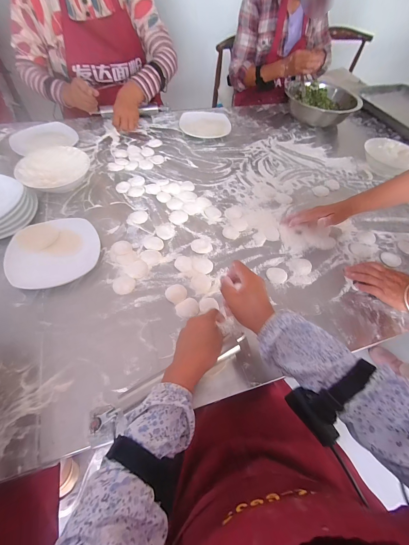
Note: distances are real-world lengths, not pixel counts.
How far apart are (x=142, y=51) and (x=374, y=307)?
1.092 metres

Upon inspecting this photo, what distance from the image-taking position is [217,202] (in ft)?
2.174

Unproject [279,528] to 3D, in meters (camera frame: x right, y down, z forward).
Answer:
(0.058, 0.197, 0.190)

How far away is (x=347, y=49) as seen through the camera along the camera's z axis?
1.413 m

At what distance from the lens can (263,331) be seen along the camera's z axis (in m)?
0.347

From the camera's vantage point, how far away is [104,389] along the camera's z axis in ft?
1.291

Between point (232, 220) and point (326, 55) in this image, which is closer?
point (232, 220)

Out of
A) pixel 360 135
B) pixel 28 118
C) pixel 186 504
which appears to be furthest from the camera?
pixel 28 118

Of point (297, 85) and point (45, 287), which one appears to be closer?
point (45, 287)

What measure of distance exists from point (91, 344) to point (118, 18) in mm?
1014

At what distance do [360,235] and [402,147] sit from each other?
414 millimetres

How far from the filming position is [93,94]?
2.547ft

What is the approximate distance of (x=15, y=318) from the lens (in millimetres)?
448

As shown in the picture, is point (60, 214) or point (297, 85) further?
point (297, 85)

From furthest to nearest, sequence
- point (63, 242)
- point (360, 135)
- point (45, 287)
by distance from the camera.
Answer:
point (360, 135) → point (63, 242) → point (45, 287)

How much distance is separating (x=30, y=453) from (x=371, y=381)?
0.457 meters

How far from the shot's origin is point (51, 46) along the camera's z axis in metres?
0.806

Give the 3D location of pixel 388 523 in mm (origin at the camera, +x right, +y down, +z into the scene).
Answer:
(154, 210, 207)

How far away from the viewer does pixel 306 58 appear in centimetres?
85.4

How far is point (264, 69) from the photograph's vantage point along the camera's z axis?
0.961m

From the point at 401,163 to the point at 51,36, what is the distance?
1165mm

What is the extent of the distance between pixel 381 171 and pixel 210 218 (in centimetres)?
57.7

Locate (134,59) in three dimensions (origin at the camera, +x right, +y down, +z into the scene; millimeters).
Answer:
(-245, -748, 868)
